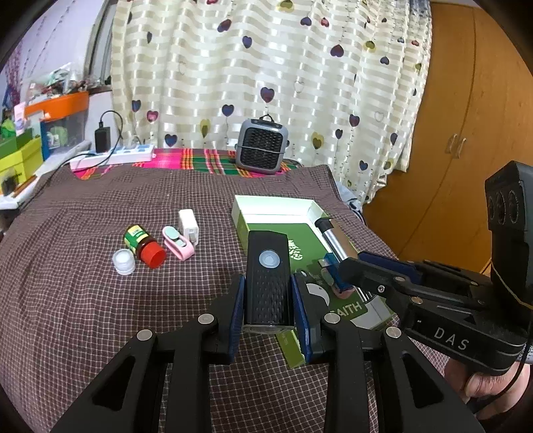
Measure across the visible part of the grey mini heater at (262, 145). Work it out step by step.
Actual size: about 11.8 cm
Edges: (237, 139), (284, 151)
Apparent size = sqrt((284 - 237)^2 + (151 - 139)^2) = 49 px
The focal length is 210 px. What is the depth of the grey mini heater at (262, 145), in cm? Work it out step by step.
Distance from the camera = focal length * actual size / apparent size = 210 * 11.8 / 49 = 50.6 cm
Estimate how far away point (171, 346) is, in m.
0.06
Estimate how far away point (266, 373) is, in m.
0.15
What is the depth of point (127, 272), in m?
0.19
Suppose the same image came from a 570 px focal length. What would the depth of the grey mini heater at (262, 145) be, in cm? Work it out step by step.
Distance from the camera = focal length * actual size / apparent size = 570 * 11.8 / 49 = 137.3 cm
